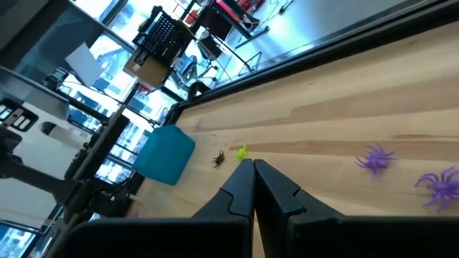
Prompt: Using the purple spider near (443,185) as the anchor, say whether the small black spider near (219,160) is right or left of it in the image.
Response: left

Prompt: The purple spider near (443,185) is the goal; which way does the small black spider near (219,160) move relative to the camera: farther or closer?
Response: closer

